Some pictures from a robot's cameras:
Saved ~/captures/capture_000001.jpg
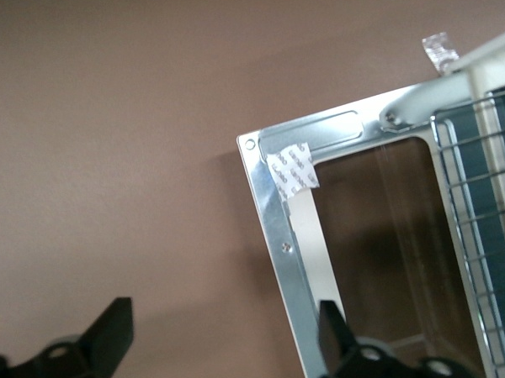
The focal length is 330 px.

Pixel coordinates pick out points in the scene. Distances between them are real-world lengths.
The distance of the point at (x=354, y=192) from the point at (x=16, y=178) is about 28.3 cm.
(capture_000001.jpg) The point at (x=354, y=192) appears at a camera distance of 26.8 cm.
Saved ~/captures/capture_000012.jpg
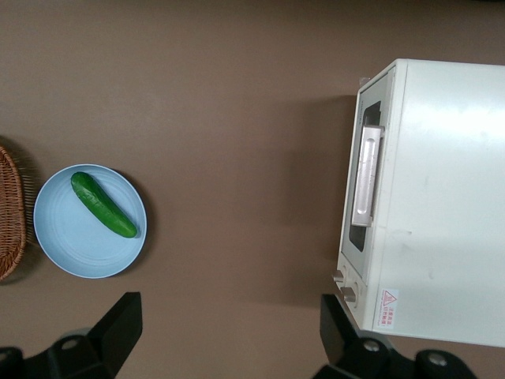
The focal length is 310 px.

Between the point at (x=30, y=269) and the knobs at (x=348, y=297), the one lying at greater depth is the point at (x=30, y=269).
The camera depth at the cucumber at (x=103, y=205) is 56.2 cm.
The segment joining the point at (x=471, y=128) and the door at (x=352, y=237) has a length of 22.0 cm.
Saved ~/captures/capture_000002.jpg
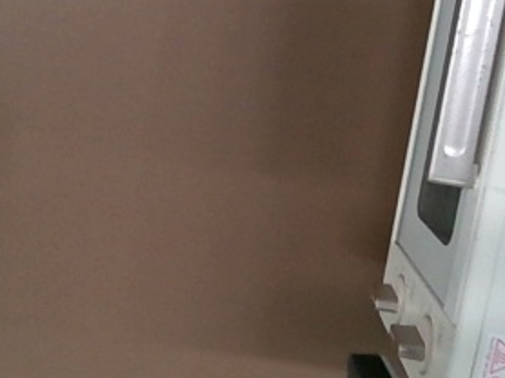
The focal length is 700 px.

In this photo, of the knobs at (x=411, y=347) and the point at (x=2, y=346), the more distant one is the point at (x=2, y=346).
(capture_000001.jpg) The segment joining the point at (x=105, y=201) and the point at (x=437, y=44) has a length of 30.2 cm.
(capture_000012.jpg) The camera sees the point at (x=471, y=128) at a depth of 36.9 cm.
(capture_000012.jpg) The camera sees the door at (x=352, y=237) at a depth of 48.9 cm.
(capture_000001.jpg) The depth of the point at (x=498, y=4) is 26.0 cm.
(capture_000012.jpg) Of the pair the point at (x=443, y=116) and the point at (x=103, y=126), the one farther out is the point at (x=103, y=126).
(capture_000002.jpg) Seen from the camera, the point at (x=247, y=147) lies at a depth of 58.9 cm.
